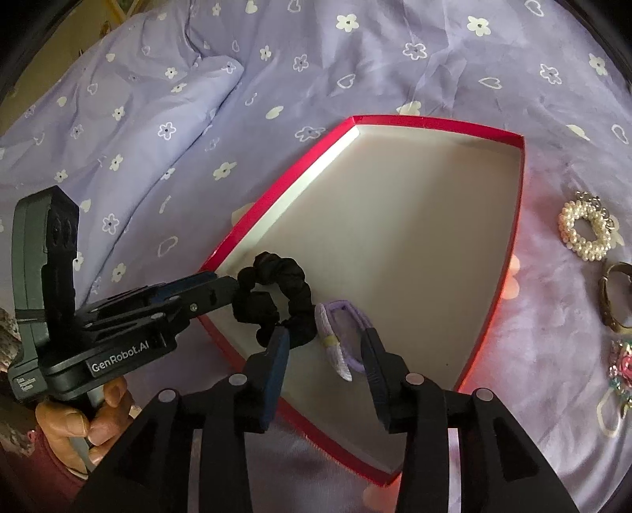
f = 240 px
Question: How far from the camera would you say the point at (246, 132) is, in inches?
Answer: The camera is separated from the point at (246, 132) by 14.7 inches.

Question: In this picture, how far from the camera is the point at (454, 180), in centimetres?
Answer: The point at (454, 180) has a depth from the camera of 17.7 centimetres.

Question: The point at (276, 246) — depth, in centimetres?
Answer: The point at (276, 246) appears at a camera distance of 21.8 centimetres.

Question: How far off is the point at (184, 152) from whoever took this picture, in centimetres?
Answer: From the viewpoint of this photo, the point at (184, 152) is 46.9 centimetres away.

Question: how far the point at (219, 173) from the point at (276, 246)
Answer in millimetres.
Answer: Measured in 3D, the distance from the point at (219, 173) to the point at (276, 246) is 210 millimetres.

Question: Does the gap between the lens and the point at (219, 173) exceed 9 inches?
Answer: yes

